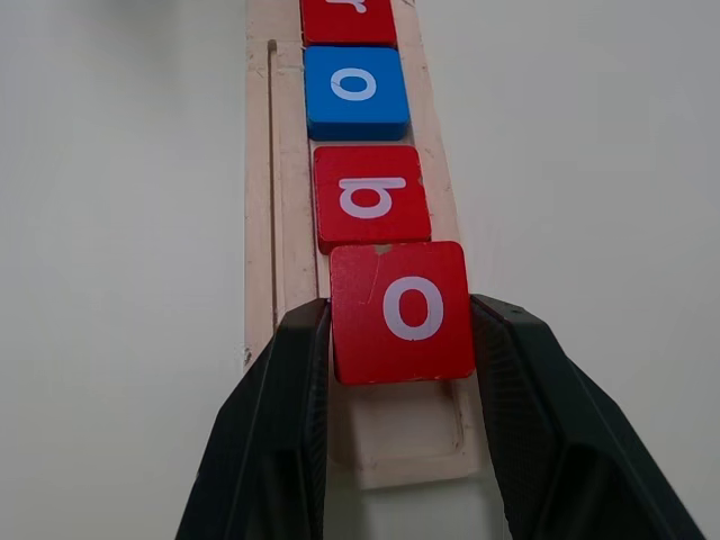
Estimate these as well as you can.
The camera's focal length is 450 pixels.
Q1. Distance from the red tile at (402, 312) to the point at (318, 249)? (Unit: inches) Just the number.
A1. 1.4

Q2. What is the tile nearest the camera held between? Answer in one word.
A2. Fingers

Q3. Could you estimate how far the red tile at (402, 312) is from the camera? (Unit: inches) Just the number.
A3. 3.8

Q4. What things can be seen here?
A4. Gripper fingers, lettered tiles, wooden holder, pale surface

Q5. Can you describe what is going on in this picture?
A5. A dark two-fingered gripper is holding a lettered square piece above one end of a long, pale wooden holder. More lettered pieces sit in a row along the holder, which rests on a plain, light surface.

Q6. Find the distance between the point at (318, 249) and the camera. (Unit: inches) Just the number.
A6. 4.8

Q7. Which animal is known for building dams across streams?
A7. Beavers build dams across streams using branches and mud.

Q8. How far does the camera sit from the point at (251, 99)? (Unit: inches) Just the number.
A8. 5.8

